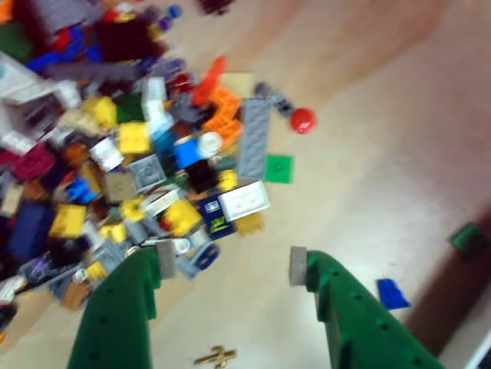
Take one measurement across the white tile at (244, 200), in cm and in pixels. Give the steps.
True size: about 1.9 cm
Opposite edges: (239, 188), (249, 213)
Size in pixels = sqrt((249 - 239)^2 + (213 - 188)^2) = 27 px
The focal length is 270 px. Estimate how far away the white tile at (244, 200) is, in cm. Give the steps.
Depth = focal length * true size / size in pixels = 270 * 1.9 / 27 = 19.0 cm
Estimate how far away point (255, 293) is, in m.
0.174
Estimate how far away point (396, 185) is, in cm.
17.4
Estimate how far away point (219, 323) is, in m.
0.174
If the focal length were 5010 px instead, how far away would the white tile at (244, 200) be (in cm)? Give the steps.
Depth = focal length * true size / size in pixels = 5010 * 1.9 / 27 = 352.6 cm
